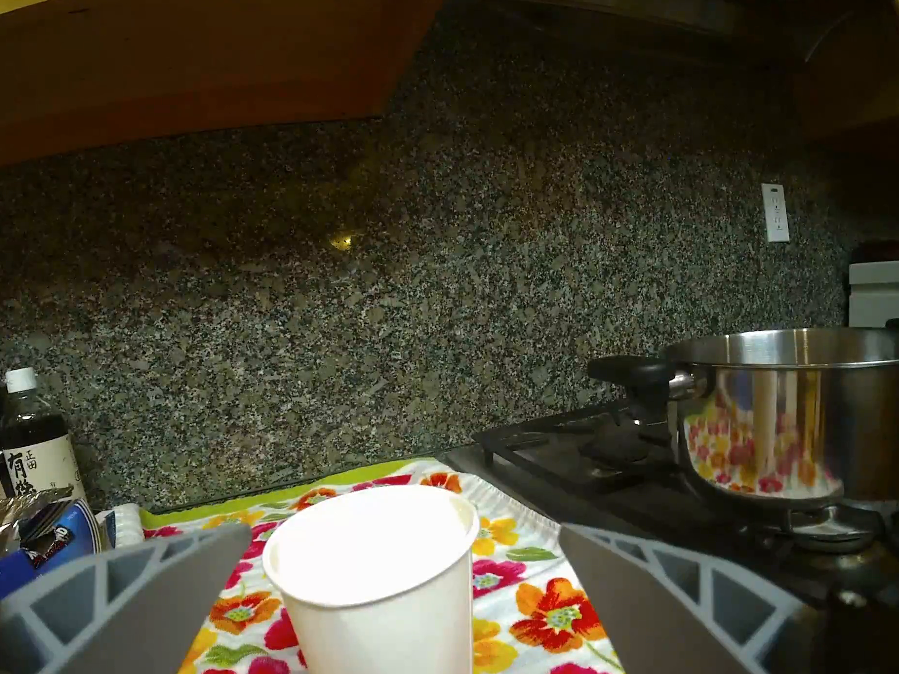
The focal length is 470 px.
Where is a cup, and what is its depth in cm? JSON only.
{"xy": [381, 647], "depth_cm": 14.8}
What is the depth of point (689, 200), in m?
0.737
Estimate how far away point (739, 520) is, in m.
0.279
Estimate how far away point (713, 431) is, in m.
0.273
